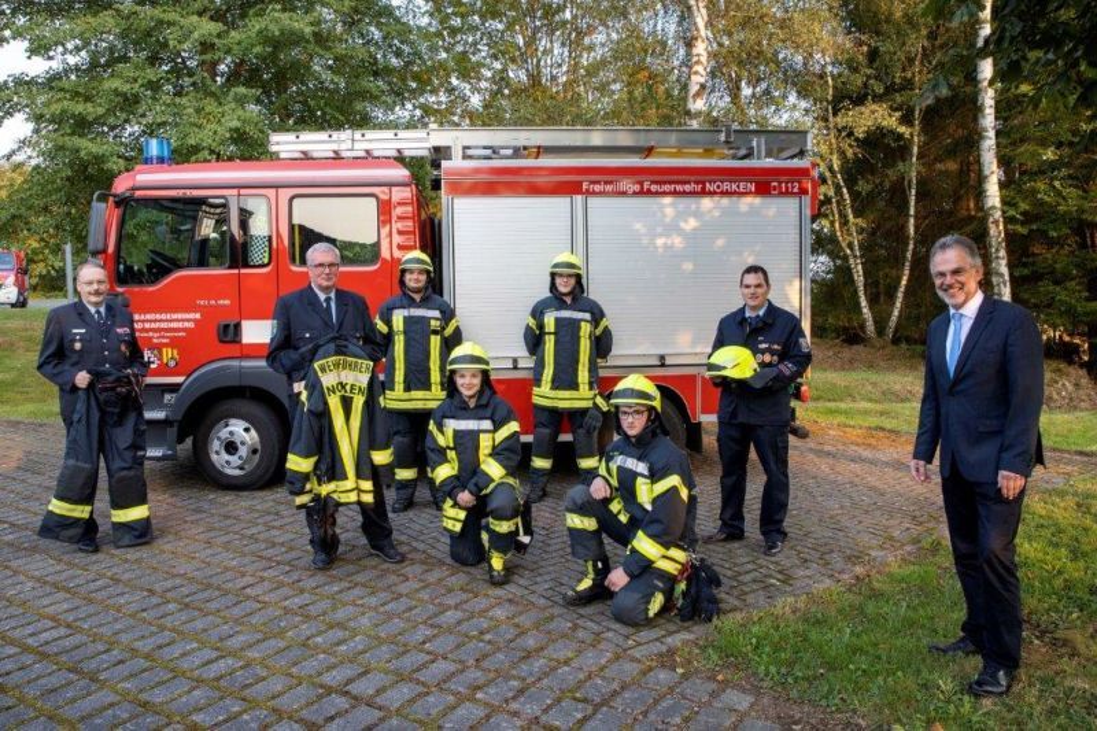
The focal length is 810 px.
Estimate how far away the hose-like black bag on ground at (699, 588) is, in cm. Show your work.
Edges: (700, 555), (696, 621)
Actual size ≈ 32.4 cm
Size in the image = √((700 − 696)² + (621 − 555)²) = 66 px
Distance = focal length × actual size ÷ size in the image = 810 × 32.4 ÷ 66 = 397.6 cm
